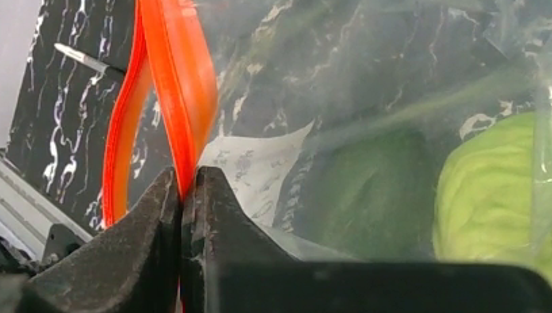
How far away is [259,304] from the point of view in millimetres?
38

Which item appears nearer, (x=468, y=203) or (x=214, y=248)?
(x=214, y=248)

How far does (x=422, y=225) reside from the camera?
0.29m

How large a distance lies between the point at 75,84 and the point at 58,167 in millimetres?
96

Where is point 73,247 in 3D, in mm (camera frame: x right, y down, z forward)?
(-214, 96, 610)

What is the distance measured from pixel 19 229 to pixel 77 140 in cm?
15.8

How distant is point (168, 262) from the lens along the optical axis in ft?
0.36

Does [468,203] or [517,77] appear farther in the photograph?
[517,77]

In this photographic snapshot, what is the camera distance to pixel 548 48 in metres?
0.32

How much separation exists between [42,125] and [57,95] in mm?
44

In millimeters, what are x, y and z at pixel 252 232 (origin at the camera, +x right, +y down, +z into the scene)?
(-4, 13, 103)

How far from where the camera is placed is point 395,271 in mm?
37

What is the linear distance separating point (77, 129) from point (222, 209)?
1.823 ft

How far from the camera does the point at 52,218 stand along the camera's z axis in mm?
649

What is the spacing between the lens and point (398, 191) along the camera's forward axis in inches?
11.22

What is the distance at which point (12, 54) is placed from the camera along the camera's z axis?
74.2cm

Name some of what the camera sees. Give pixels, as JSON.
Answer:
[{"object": "clear plastic bag", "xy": [456, 10]}]

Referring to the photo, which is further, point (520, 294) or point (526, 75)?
point (526, 75)
